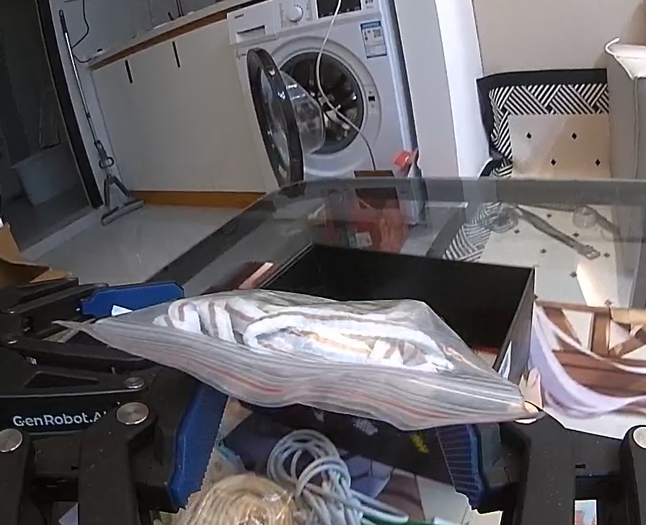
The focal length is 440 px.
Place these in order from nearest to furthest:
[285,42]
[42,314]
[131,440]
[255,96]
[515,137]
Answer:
[131,440] < [42,314] < [285,42] < [255,96] < [515,137]

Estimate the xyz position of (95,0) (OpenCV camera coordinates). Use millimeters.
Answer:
(-1316, -1458, 1951)

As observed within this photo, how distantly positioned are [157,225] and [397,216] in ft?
5.672

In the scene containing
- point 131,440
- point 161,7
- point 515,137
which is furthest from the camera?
point 161,7

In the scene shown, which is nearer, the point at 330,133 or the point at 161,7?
the point at 330,133

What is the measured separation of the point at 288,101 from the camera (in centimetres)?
110.1

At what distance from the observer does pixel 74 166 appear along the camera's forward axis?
2.273 meters

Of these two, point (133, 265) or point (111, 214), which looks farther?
point (111, 214)

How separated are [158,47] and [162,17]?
2.251ft

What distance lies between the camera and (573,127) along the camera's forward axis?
1.482 metres

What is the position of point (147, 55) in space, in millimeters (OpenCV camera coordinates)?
(-831, -949, 1792)

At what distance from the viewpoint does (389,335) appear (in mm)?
92

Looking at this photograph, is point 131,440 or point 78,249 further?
point 78,249

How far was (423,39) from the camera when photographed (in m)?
1.147

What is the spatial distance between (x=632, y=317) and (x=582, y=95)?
1.504 metres

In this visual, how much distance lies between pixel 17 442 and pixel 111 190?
2544 millimetres

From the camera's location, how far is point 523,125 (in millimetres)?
1586

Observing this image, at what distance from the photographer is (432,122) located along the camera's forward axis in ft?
4.197

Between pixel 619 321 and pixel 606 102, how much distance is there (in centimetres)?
151.8

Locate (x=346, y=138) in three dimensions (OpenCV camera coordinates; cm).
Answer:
(7.7, -40.1, 140.2)

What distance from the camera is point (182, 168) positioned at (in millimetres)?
2064

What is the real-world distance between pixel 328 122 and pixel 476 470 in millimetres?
1433

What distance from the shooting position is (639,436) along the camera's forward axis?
0.212 feet
